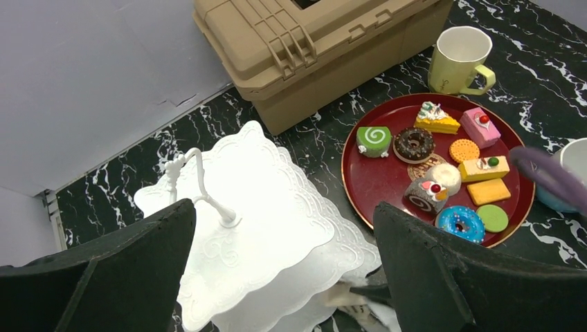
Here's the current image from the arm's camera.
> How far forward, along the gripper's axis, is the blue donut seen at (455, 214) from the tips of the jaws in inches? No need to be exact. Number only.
6
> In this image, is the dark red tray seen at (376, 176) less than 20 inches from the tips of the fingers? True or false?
true
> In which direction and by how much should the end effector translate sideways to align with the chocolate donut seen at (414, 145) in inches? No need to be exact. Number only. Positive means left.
-9
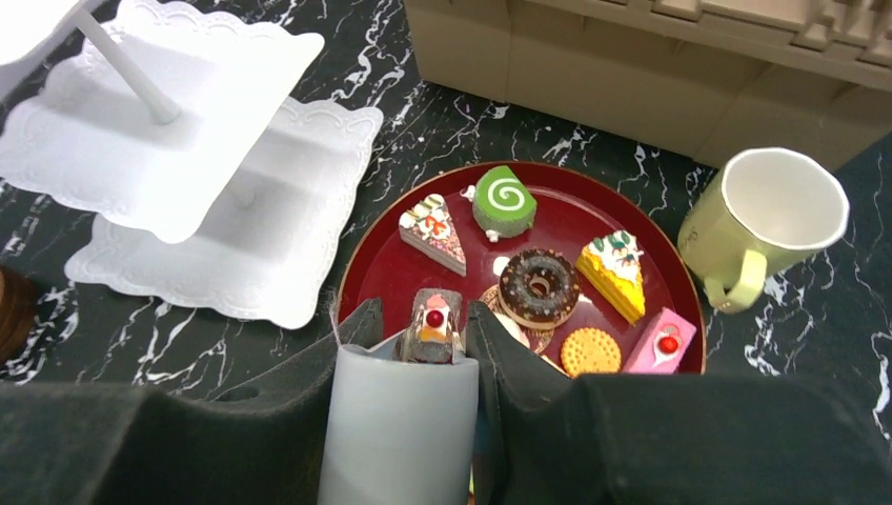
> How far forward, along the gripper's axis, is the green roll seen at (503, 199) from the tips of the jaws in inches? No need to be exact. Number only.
9
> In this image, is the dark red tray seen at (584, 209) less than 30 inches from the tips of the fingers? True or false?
true
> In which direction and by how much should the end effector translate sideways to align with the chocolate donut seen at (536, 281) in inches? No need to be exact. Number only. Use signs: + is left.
-3
